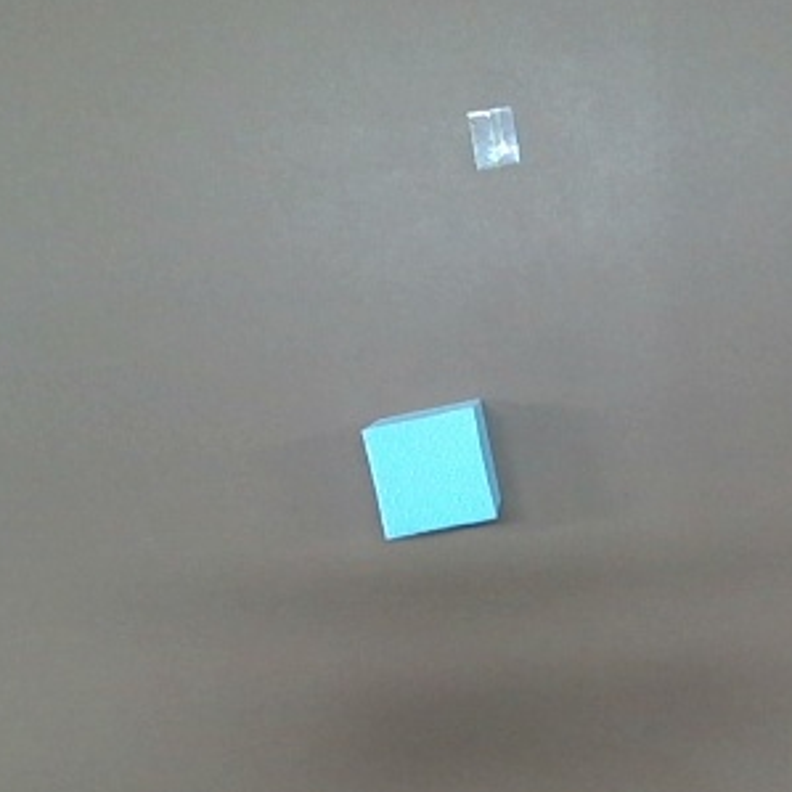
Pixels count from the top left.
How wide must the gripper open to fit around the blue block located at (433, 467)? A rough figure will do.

Roughly 6 centimeters

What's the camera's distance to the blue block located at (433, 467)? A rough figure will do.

Roughly 56 centimeters

